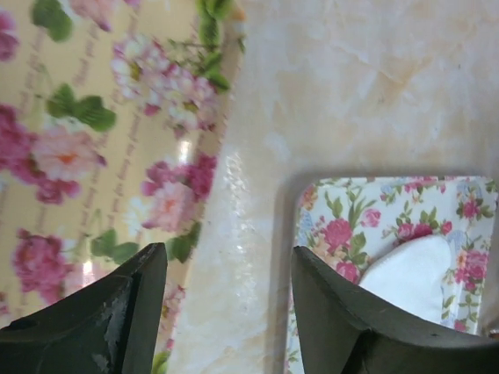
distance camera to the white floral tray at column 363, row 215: 0.304m
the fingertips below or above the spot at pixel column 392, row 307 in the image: above
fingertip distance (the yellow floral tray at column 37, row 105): 0.136m
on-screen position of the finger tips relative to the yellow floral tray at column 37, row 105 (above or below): below
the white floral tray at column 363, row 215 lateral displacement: right: 0.110m
